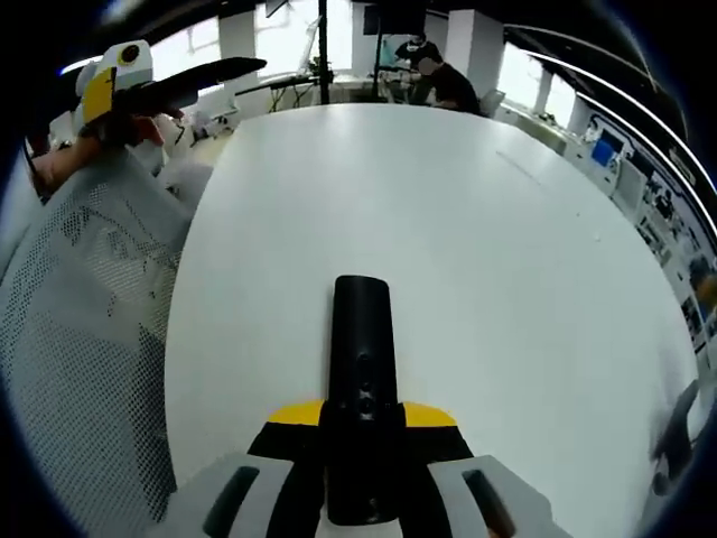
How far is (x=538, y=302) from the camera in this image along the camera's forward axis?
16.6 centimetres

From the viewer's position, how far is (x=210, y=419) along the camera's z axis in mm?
107

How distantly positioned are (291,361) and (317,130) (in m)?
0.448

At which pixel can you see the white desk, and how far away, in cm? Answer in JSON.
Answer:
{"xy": [471, 258], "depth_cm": 19.1}

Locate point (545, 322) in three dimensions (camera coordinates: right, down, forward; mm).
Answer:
(157, 29, 154)

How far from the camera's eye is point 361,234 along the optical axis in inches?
7.97

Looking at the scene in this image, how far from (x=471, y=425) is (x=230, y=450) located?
0.143 meters

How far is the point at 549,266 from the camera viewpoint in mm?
193

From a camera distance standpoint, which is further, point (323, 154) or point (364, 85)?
point (364, 85)

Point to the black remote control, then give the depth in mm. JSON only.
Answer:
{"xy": [361, 381], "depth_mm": 111}

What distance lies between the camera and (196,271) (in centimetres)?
17.4

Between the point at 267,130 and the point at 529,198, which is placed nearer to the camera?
the point at 529,198

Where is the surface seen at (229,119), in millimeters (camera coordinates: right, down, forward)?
(-2099, -2698, 2619)

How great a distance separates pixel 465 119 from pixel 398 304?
31.92 inches

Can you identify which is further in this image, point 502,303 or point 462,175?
point 462,175

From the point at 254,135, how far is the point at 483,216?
0.481m

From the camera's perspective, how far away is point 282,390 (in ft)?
0.407

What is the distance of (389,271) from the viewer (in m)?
0.179

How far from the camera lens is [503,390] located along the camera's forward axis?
0.124m
